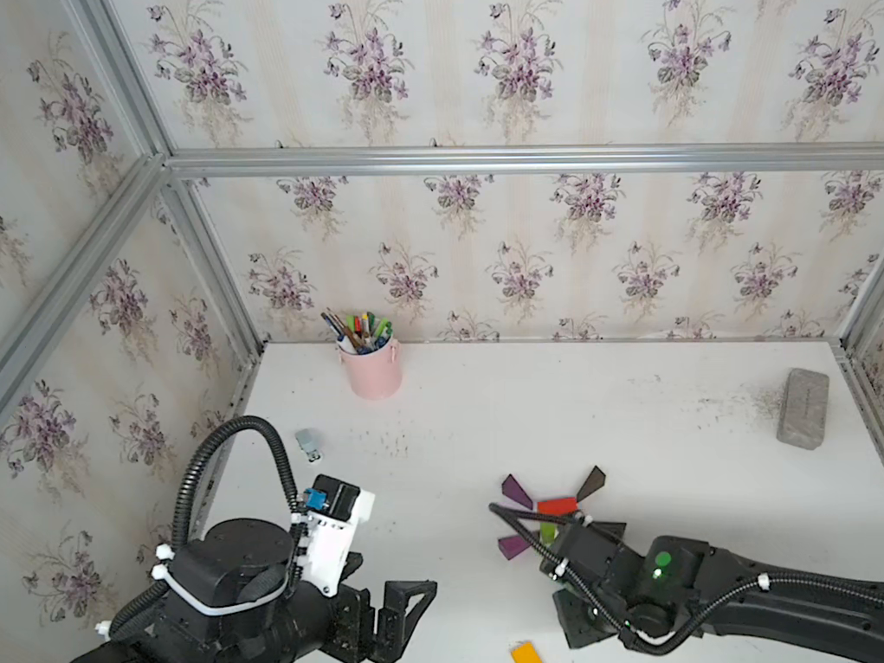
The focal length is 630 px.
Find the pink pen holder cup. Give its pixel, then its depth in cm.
(372, 382), 112.9 cm
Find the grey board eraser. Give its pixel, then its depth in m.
(804, 399), 1.104 m
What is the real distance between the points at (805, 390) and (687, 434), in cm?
22.8
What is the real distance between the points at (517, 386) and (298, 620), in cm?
71.4
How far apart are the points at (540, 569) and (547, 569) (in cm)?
1.5
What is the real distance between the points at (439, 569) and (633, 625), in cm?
43.4
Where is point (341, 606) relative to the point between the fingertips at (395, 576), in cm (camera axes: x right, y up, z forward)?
-2.0, 0.4, -10.2
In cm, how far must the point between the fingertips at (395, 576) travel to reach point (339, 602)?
10.4
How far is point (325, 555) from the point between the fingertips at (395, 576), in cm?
11.1
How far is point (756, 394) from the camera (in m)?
1.156
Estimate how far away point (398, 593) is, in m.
0.513
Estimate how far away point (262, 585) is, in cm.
41.5
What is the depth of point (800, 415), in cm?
108.0
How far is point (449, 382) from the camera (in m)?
1.167
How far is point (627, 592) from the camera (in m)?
0.603
